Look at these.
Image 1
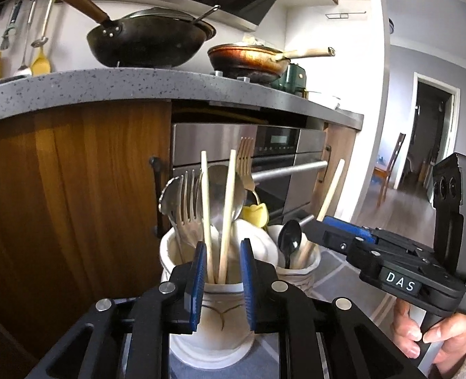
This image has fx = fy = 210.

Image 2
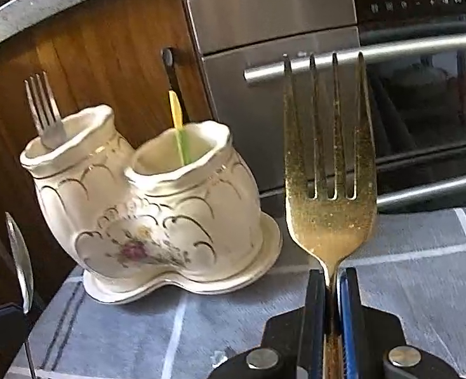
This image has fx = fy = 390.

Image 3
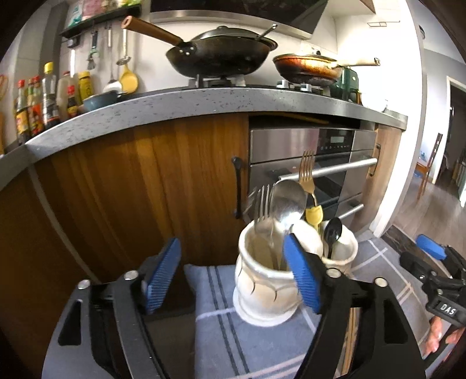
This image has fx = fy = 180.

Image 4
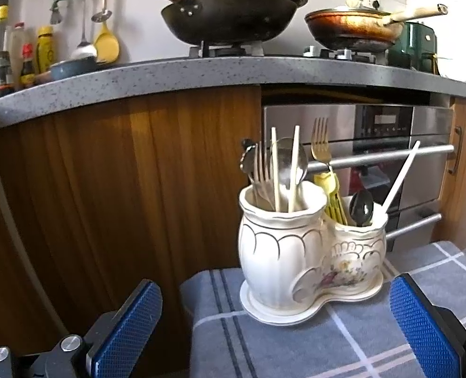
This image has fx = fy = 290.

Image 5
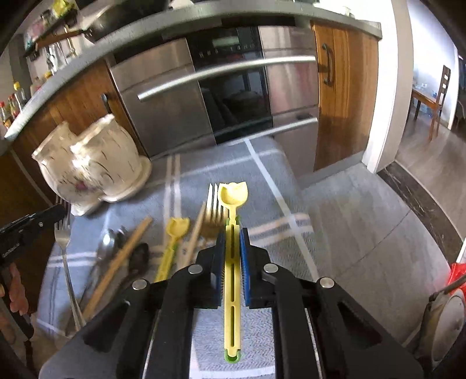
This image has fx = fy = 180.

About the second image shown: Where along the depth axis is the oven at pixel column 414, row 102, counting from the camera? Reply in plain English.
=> Roughly 0.494m.
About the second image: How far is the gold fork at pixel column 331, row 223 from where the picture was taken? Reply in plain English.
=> It's roughly 0.109m from the lens.
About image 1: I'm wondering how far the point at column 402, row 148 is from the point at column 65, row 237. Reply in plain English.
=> roughly 3.954m
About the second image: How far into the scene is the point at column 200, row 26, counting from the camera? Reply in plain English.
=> I'd say 0.458m.
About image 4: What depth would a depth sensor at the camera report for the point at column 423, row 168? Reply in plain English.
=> 0.677m or so.
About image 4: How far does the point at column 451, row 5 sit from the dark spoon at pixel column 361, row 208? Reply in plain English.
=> About 1.267m, straight-line.
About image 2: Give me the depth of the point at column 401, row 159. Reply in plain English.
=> I'd estimate 0.542m.
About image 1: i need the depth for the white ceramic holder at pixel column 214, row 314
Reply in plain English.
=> The camera is 0.121m from the white ceramic holder at pixel column 214, row 314.
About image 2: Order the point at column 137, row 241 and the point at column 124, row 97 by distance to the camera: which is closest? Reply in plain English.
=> Should be the point at column 137, row 241.
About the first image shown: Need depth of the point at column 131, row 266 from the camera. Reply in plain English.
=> About 0.362m.
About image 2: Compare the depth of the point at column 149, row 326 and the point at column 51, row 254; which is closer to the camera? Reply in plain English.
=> The closer one is the point at column 149, row 326.
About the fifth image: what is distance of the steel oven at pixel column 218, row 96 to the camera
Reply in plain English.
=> I'd estimate 0.442m.
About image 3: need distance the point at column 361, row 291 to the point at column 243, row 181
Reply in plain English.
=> Around 0.352m, point to point.
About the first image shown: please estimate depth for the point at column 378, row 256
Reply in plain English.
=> That's 0.110m.
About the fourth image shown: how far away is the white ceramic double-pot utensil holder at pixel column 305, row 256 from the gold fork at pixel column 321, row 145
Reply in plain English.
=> Approximately 0.163m.
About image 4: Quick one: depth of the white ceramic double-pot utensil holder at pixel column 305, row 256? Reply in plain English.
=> It's 0.262m away.
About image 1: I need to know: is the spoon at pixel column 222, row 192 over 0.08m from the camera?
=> Yes.
